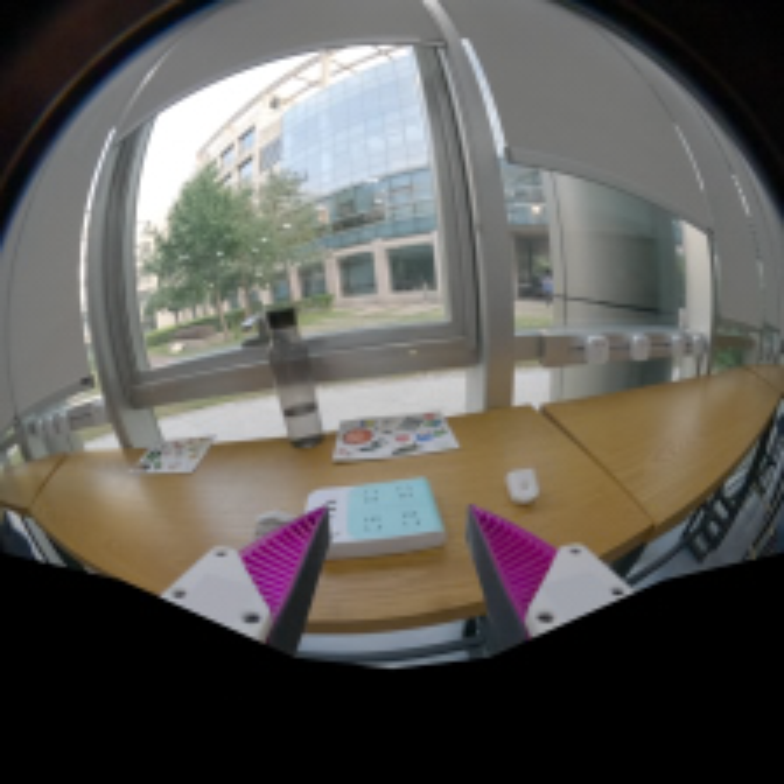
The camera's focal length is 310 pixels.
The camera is 27.8 cm above the tabletop.
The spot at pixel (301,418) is 5.9 cm above the tabletop.
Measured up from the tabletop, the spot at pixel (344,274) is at 29.8 cm.
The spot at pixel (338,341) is 15.9 cm above the tabletop.
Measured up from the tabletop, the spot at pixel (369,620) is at 0.0 cm.
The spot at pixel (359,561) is 0.0 cm above the tabletop.
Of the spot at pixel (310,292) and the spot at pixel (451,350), the spot at pixel (451,350) is lower.
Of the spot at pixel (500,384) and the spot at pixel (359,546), the spot at pixel (500,384) is higher.
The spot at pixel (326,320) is 20.4 cm above the tabletop.
